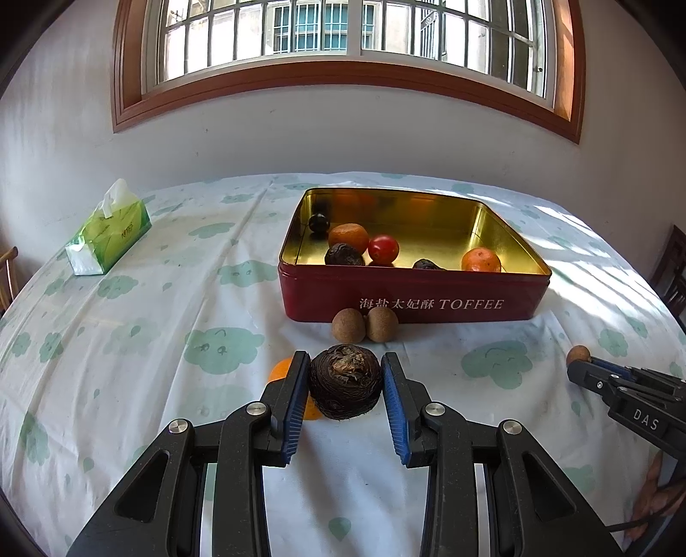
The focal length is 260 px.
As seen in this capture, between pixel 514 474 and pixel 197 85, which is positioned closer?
pixel 514 474

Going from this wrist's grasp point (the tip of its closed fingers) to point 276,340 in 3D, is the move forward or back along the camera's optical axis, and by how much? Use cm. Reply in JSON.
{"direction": "forward", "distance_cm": 5.6}

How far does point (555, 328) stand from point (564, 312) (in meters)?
0.04

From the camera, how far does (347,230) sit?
0.839 feet

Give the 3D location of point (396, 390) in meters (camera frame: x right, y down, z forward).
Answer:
(0.019, 0.036, 0.090)

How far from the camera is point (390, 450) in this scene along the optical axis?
0.413ft

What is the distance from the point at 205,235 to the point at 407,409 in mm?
336

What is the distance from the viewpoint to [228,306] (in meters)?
0.21

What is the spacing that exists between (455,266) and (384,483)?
0.750ft

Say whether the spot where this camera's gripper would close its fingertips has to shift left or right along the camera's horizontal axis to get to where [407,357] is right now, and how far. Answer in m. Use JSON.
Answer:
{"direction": "right", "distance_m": 0.044}

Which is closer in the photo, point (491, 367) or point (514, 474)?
point (514, 474)

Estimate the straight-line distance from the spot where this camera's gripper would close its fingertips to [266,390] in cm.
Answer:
4.8

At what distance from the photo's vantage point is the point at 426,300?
7.38 inches

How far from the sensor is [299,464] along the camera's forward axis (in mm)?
119

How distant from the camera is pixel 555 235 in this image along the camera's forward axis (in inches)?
14.86

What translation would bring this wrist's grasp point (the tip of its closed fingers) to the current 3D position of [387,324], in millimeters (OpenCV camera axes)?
(30, -11, 48)

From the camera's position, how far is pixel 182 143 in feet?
1.85

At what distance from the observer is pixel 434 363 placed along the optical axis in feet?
0.57

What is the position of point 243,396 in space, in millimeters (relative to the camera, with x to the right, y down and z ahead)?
(-64, 67, 150)

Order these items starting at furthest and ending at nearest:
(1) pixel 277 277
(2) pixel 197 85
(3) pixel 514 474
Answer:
(2) pixel 197 85, (1) pixel 277 277, (3) pixel 514 474

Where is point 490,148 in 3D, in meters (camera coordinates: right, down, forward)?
(0.420, -0.406, 0.593)

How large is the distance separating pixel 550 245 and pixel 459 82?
486mm

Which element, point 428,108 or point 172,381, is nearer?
point 172,381

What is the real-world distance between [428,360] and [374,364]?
0.08 meters

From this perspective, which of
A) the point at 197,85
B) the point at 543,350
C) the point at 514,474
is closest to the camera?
the point at 514,474

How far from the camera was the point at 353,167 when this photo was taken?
64.4 centimetres

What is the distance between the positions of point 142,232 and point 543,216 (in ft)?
2.58
